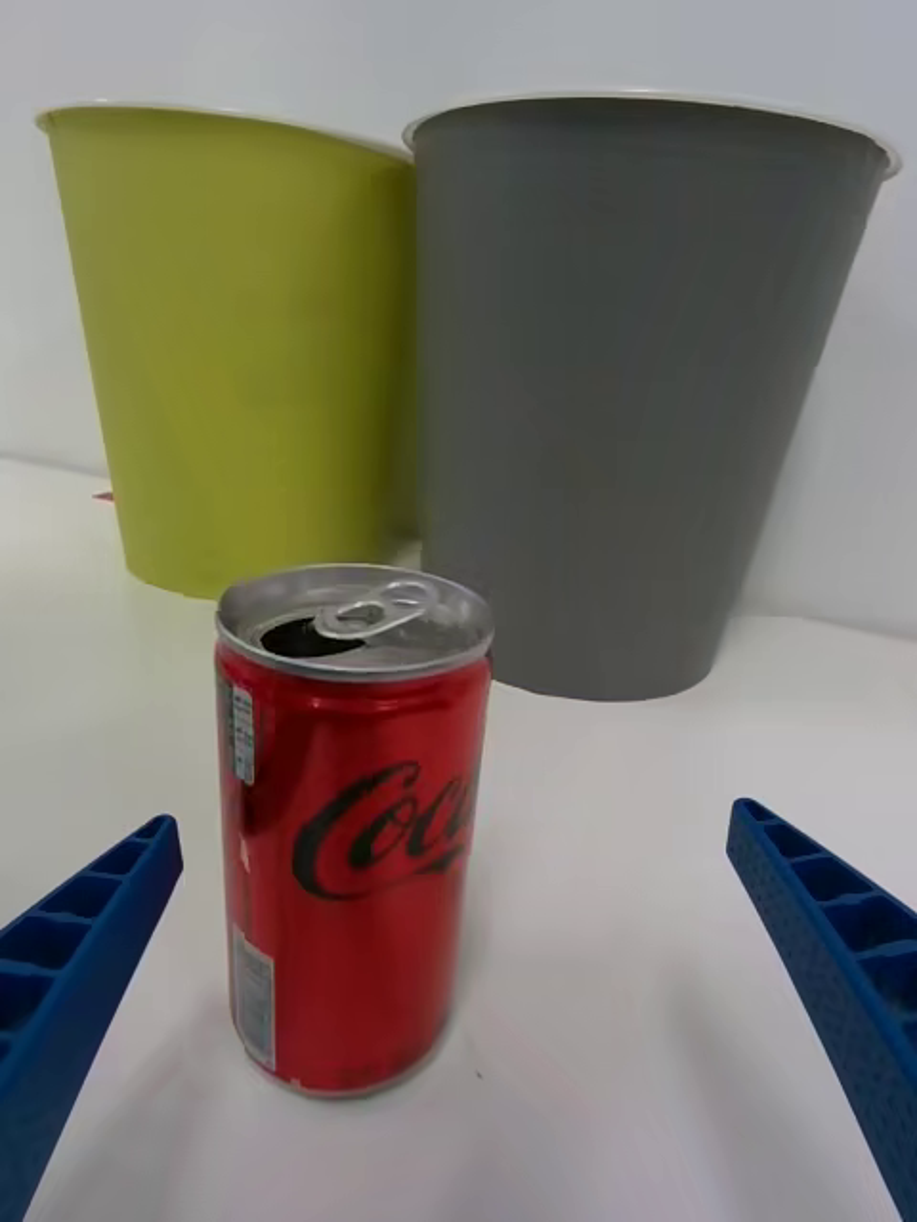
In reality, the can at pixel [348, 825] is 4.8 centimetres wide.
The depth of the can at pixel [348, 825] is 12.9 centimetres.
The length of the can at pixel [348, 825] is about 11.1 centimetres.
